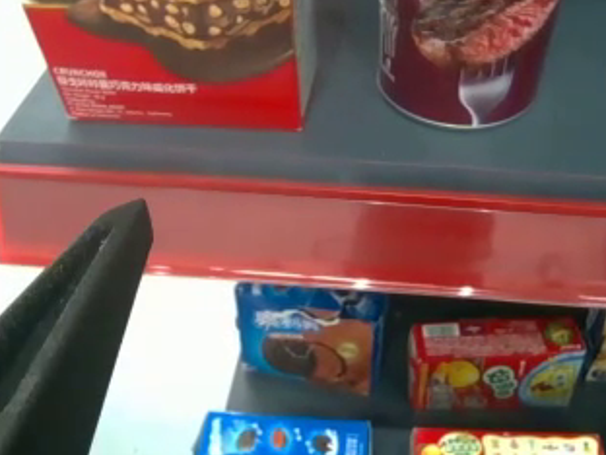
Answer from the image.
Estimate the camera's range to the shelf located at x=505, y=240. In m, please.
0.225 m.

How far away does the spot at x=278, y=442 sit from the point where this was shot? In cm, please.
47.3 cm.

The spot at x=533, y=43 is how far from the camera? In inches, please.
8.7 in.

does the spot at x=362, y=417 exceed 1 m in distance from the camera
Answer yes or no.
No.

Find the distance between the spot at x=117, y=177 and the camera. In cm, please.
24.3 cm.

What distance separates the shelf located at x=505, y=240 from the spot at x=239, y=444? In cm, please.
32.0 cm.

